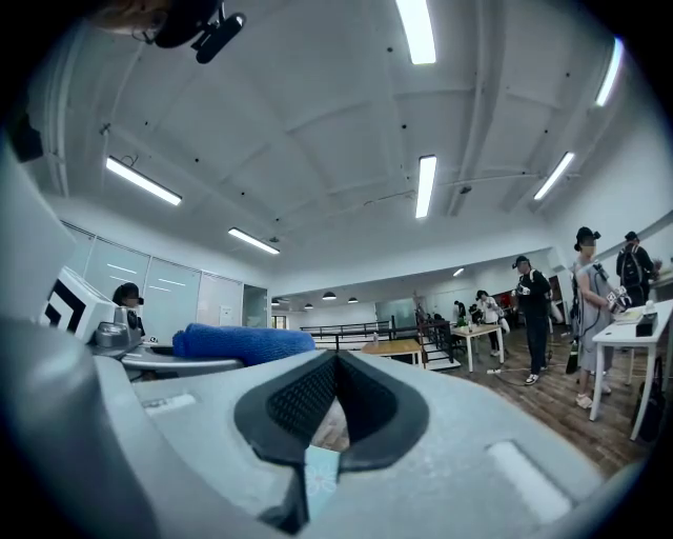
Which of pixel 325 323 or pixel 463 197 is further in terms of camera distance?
pixel 325 323

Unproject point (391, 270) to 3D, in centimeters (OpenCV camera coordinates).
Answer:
(124.0, -3.9, 359.6)

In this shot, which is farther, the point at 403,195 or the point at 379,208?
the point at 379,208

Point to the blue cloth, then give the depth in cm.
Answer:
(242,342), 12.6 cm

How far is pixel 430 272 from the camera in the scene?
3301mm

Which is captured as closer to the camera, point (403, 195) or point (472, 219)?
point (403, 195)

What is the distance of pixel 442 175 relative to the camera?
2348mm

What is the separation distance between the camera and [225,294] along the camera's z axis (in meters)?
3.139

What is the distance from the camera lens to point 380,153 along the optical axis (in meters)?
2.126

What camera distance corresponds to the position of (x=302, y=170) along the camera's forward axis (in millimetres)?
2387

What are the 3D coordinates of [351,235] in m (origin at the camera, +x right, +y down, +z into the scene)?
(0.347, -0.975, 4.156)

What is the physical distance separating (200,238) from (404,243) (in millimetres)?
4720

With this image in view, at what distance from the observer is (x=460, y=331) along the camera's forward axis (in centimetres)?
276.0

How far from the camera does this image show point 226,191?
8.026ft

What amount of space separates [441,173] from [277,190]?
309.0cm

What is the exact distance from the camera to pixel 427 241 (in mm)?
3456

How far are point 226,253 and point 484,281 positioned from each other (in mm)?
8237

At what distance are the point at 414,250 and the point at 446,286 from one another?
9.353 ft
